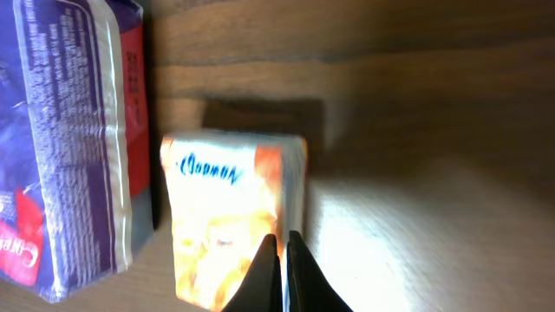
What's the approach-axis offset to the packet located at column 234, row 172 from the fingertips? Answer: about 15 millimeters
Could you tell me how far to the left or right the packet located at column 234, row 172 is from the fingers? Answer: left 14 millimeters
Self-check: in my camera frame, up or down to aim at the packet located at column 234, row 172? Answer: up
